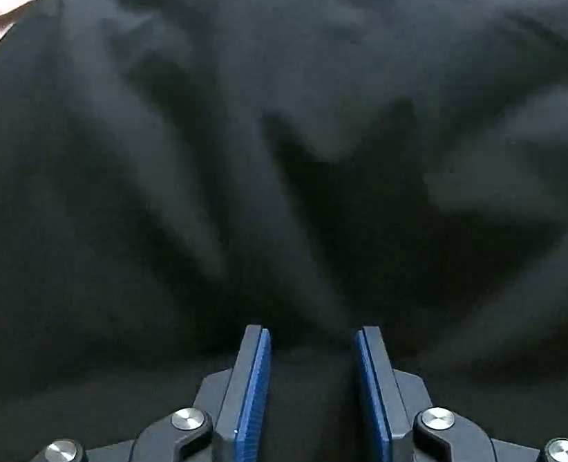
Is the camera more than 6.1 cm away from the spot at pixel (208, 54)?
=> yes
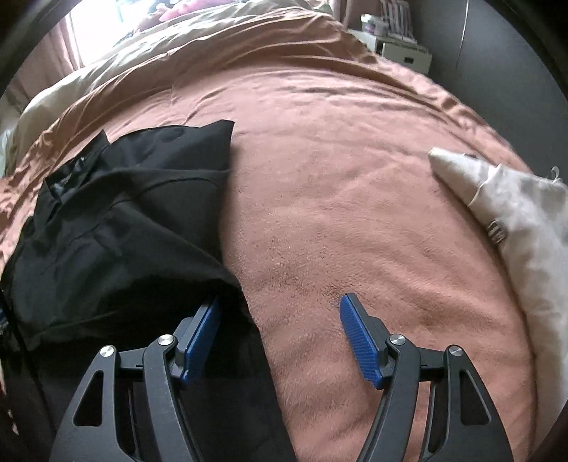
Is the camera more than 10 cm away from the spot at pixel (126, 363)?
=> no
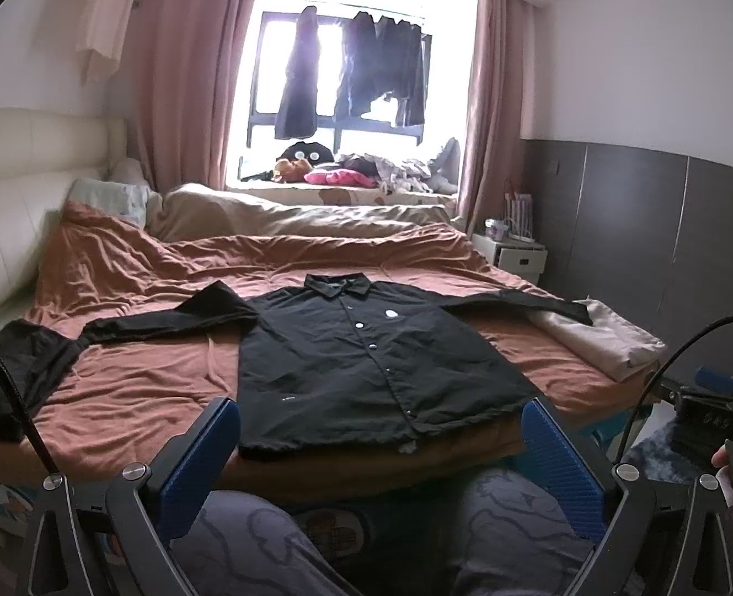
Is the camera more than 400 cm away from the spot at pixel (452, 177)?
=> no
